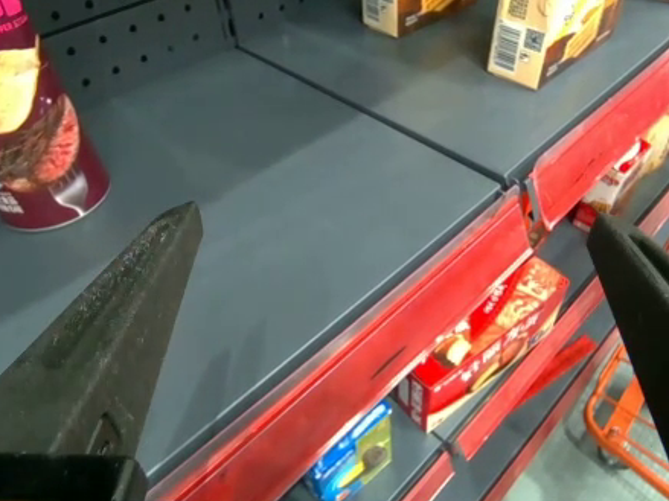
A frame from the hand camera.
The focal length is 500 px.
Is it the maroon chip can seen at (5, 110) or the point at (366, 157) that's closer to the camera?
The maroon chip can seen at (5, 110).
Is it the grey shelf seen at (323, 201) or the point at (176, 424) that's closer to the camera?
The point at (176, 424).
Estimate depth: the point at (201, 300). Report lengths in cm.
Approx. 24.4 cm.
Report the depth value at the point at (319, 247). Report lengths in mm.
Approx. 261 mm.
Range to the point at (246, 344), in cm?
Approx. 22.5 cm.
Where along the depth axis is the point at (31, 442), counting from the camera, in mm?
Approx. 70 mm.
